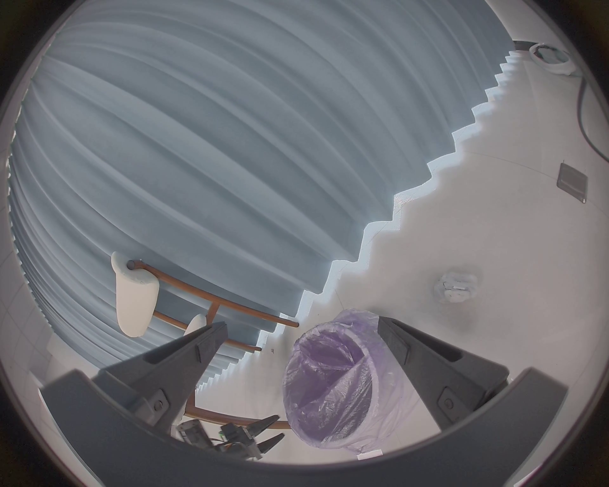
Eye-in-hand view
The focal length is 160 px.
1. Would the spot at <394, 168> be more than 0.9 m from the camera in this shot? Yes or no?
No
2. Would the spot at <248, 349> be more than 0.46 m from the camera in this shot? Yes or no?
Yes
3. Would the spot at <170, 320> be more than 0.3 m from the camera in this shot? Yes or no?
Yes
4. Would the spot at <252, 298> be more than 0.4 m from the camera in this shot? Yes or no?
Yes
